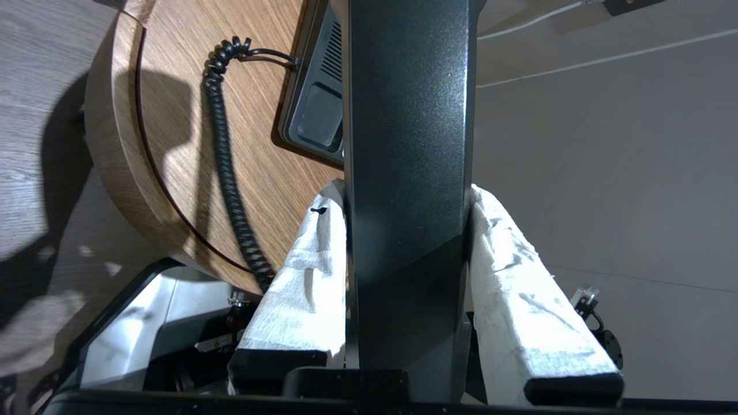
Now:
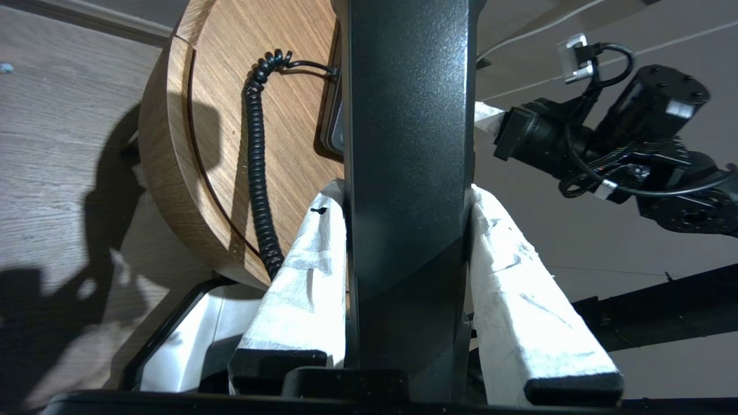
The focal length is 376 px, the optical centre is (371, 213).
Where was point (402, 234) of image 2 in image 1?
moved
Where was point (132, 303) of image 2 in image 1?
[78, 279]
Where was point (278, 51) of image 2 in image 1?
[236, 38]
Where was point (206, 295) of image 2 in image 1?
[159, 276]
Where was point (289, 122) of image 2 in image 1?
[246, 110]
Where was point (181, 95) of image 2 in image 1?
[128, 77]
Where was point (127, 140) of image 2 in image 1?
[78, 108]
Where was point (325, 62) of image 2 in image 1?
[287, 51]
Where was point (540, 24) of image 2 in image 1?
[511, 24]
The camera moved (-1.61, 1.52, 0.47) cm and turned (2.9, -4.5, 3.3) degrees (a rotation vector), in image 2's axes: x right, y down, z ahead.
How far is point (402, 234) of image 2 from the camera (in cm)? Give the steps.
Match in image 1: it moved, so can't triangulate
Depth by eye ≈ 12.2 cm
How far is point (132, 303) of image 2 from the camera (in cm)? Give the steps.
Match in image 1: (78, 279)
Lens distortion: small
With the camera's turn undone = (78, 279) rotated by (-2.9, 4.5, -3.3) degrees = (124, 310)
Parallax in x = 124 − 132 = -8 px, too small to triangulate
Depth by eye ≈ 78.5 cm
